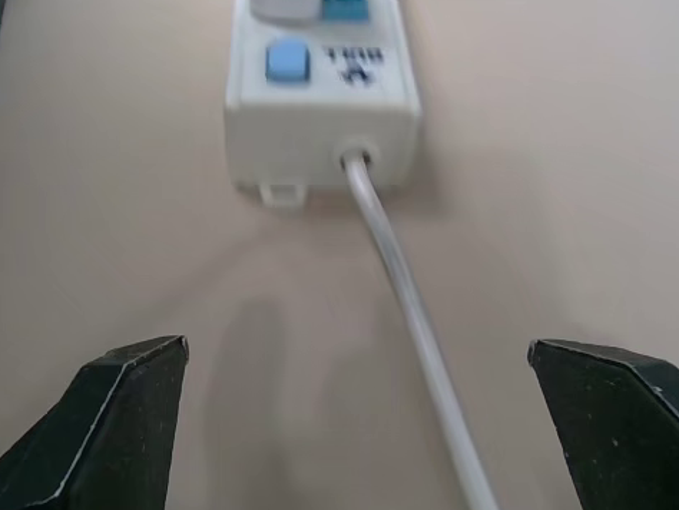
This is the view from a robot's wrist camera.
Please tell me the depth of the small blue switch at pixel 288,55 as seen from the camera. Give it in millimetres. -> I'd say 164 mm.
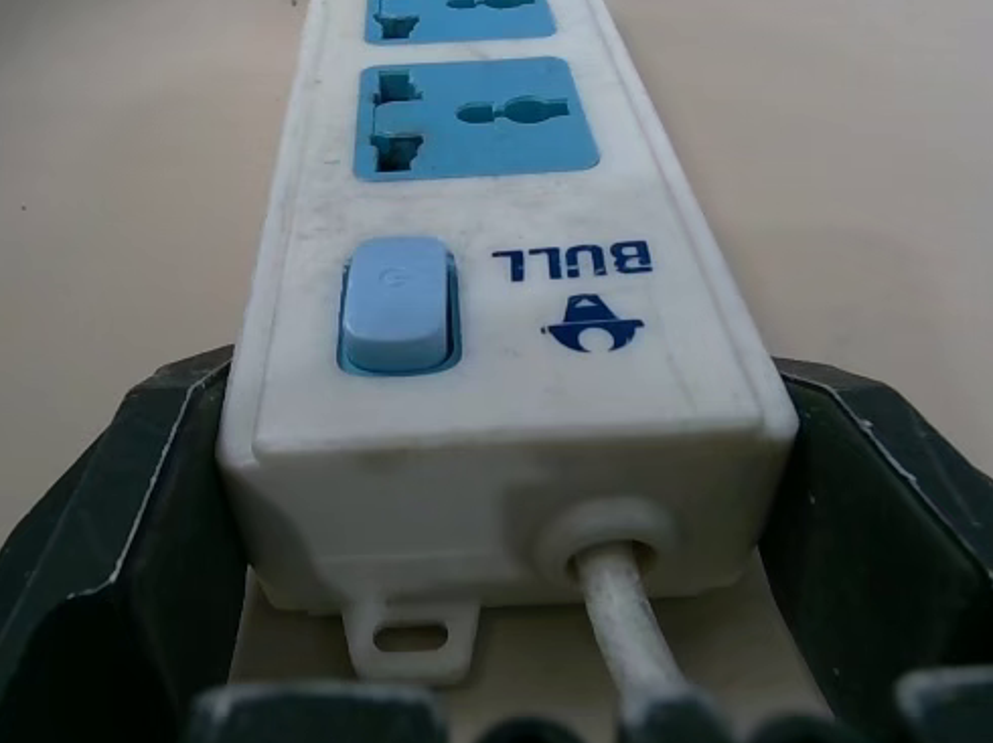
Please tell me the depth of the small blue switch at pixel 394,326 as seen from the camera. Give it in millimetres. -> I'd say 75 mm.
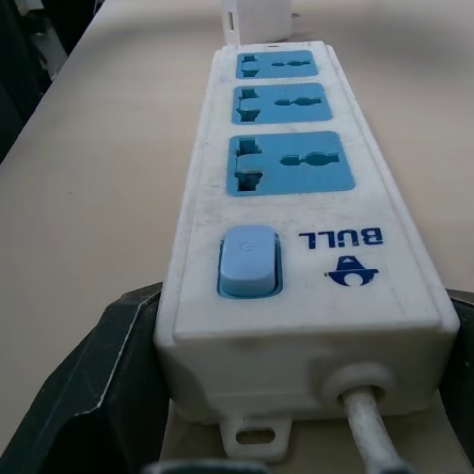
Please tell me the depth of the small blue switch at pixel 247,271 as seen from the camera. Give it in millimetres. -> I'd say 76 mm.
